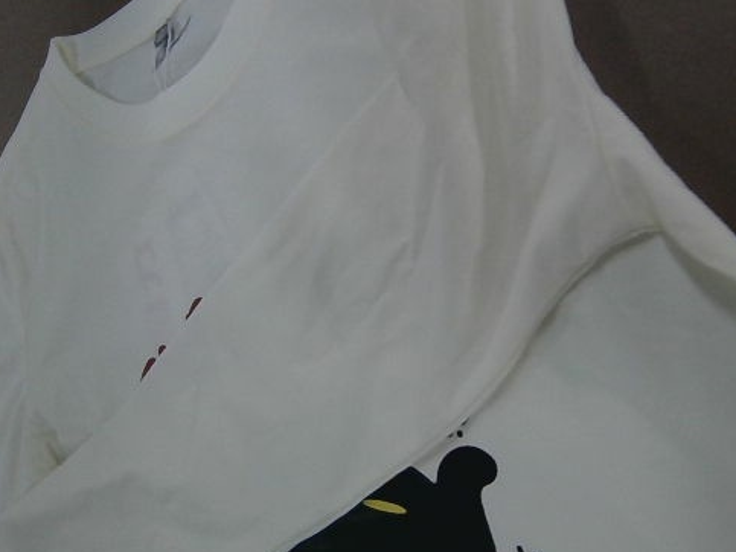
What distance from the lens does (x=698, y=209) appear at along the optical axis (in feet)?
0.844

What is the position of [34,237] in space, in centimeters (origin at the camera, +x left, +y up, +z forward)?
(22.3, 2.6, 48.5)

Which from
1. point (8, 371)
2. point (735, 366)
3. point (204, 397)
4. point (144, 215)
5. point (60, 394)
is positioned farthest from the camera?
point (8, 371)

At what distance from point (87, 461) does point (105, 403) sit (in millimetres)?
39

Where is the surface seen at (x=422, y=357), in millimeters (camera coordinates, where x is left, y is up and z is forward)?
(-25, -37, 320)

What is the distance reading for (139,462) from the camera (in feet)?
1.396

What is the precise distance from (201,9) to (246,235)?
0.133 meters

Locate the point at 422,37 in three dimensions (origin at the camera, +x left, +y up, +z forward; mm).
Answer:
(-26, 111, 325)

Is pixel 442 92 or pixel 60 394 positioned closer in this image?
pixel 442 92

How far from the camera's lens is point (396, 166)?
33.3cm

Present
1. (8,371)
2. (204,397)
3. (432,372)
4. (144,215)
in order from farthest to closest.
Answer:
(8,371), (144,215), (204,397), (432,372)

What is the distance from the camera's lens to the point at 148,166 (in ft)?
1.399

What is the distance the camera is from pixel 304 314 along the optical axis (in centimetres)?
36.1

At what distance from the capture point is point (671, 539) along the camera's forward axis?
265 mm

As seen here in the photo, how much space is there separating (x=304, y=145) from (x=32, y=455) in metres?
0.289

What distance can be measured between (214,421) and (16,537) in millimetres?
193

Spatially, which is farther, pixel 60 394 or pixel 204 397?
pixel 60 394

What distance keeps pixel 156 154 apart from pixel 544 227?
243 millimetres

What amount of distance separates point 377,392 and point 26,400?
27.9 centimetres

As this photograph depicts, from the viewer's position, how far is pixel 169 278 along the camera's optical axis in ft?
1.365

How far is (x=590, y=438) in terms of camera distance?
28.2 centimetres

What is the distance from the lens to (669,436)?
10.43 inches

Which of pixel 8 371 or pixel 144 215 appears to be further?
pixel 8 371
